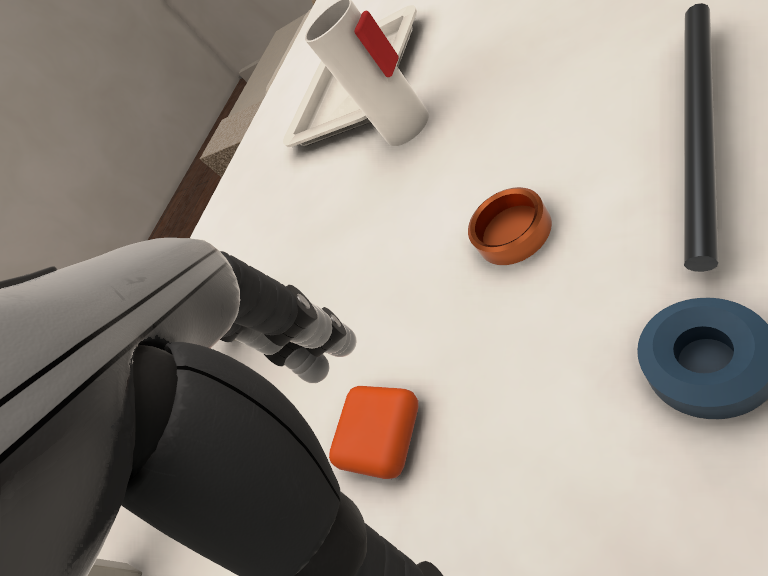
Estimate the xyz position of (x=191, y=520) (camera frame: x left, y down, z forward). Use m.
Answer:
(0.031, 0.037, 0.079)

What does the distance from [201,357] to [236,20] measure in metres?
4.09

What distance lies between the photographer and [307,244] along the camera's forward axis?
0.55 metres

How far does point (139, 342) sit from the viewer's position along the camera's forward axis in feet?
0.27

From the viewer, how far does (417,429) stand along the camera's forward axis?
34.5cm

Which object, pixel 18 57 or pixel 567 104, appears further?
pixel 18 57

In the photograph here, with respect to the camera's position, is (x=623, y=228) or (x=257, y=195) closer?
(x=623, y=228)

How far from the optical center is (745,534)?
8.63 inches

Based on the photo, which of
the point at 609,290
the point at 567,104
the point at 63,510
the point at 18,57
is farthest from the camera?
the point at 18,57

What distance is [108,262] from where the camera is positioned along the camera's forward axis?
0.313ft

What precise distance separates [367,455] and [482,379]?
0.09 m

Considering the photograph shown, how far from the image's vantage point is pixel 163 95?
3.51m

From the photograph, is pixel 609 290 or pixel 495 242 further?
pixel 495 242

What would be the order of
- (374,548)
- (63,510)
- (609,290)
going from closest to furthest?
(63,510), (374,548), (609,290)

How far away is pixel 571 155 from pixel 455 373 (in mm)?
197

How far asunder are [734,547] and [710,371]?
82 mm

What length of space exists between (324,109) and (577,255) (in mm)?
480

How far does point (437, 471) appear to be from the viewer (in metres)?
0.32

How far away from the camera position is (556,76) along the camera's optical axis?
45.3 cm

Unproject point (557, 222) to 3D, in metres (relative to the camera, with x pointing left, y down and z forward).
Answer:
(-0.128, -0.048, 0.367)

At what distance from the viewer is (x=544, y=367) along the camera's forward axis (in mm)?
314

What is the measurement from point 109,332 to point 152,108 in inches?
154.02

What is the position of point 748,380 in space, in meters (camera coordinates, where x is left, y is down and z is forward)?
(-0.169, 0.043, 0.230)
